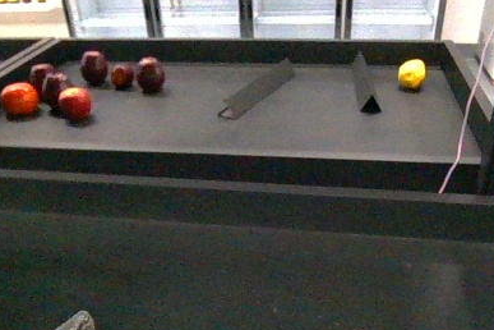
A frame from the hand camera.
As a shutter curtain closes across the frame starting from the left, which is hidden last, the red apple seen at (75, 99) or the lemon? the lemon
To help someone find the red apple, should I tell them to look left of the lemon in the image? yes
